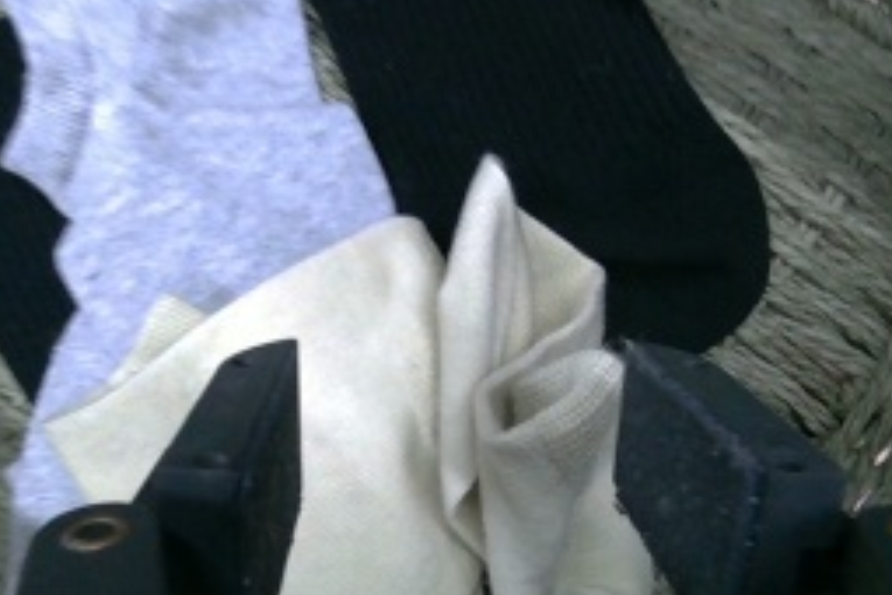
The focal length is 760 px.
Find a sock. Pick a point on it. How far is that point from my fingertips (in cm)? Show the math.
Where the fingertips would meet: at (454, 397), depth ≈ 11.2 cm
Sock: at (505, 61), depth ≈ 17.9 cm
Ahead = object depth - fingertip depth = 17.9 - 11.2 = 6.7 cm
Right of the fingertips ≈ 1.7 cm
Down from the fingertips ≈ -7.5 cm
Distance = √(ahead² + right² + down²) = √(6.7² + 1.7² + (-7.5)²) = 10.2 cm
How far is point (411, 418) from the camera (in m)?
0.150
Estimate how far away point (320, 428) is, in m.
0.150
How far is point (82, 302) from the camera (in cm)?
16.1
